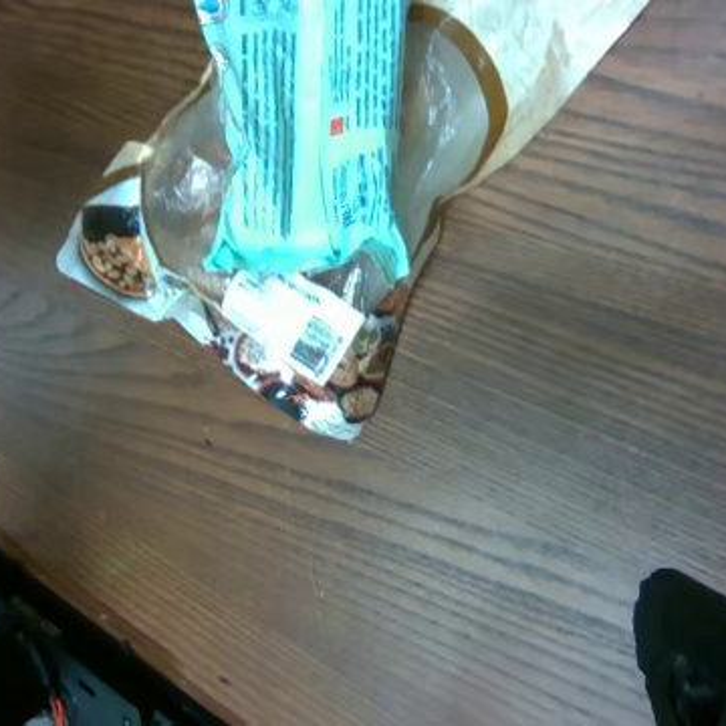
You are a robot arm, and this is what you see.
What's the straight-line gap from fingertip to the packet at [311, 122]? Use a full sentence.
The Euclidean distance from the gripper fingertips to the packet at [311, 122] is 14.3 cm.
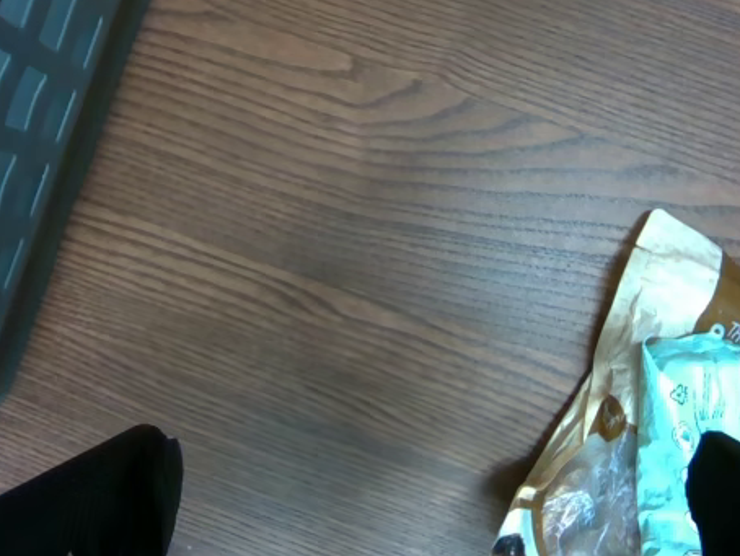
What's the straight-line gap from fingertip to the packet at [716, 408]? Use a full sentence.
The Euclidean distance from the gripper fingertips to the packet at [716, 408] is 19.6 cm.
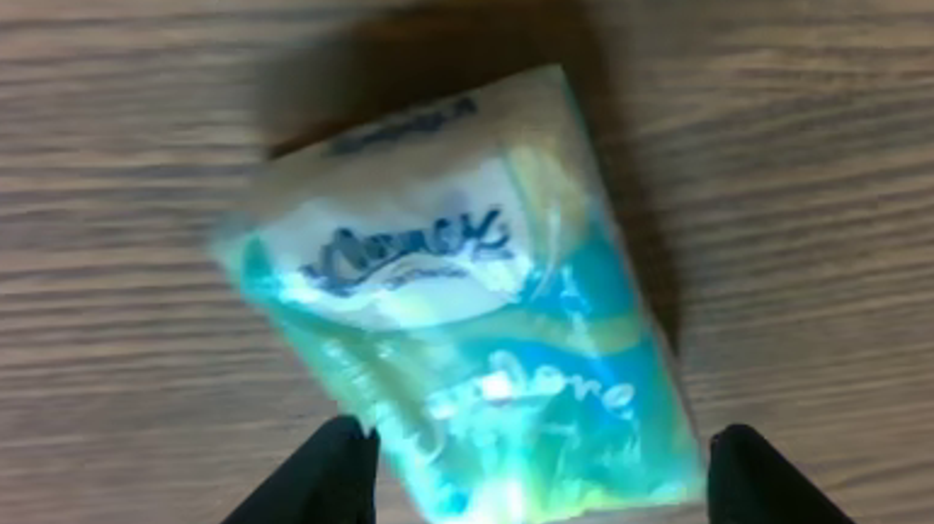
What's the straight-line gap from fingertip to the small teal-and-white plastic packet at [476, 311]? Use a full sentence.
The Euclidean distance from the gripper fingertips to the small teal-and-white plastic packet at [476, 311] is 2.4 cm.
